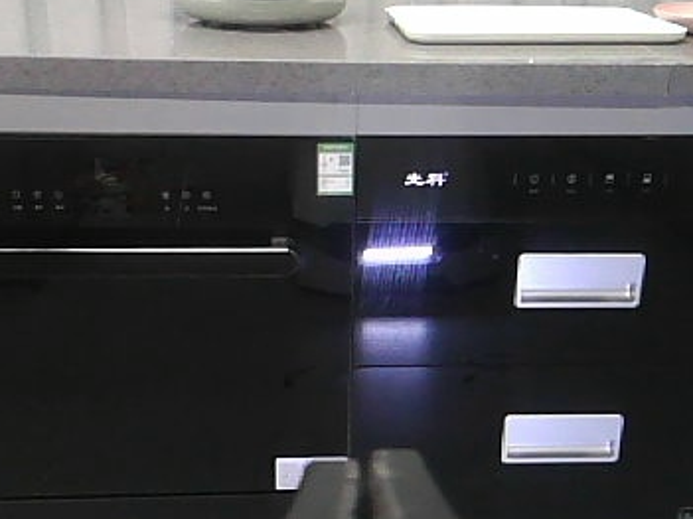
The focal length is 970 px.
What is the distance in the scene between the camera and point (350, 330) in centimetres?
127.1

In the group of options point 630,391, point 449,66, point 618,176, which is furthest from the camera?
point 630,391

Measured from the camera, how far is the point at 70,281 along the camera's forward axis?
47.72 inches

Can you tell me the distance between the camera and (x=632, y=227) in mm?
1240

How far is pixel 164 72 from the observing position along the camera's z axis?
112.9 cm

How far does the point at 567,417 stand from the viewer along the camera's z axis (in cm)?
133.9

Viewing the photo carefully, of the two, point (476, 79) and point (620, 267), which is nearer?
point (476, 79)

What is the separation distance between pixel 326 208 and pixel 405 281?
142mm

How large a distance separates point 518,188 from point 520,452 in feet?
1.271

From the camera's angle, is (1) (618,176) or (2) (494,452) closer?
(1) (618,176)

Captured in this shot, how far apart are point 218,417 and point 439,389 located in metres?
0.298

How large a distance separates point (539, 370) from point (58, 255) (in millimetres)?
638

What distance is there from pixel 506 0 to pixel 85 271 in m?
0.931

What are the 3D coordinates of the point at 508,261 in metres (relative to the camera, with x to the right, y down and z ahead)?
(0.206, 0.003, 1.248)

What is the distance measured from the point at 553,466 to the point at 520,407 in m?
0.112

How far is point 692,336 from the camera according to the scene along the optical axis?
1301 millimetres

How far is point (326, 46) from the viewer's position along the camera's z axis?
1.227m

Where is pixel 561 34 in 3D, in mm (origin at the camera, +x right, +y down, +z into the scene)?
(281, -295, 1289)

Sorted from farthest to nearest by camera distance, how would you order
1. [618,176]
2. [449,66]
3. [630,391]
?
1. [630,391]
2. [618,176]
3. [449,66]

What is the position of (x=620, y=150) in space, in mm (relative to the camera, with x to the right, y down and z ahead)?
(335, -132, 1200)

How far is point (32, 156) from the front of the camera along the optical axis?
3.818ft

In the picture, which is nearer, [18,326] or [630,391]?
[18,326]

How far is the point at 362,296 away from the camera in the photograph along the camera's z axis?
1256 mm
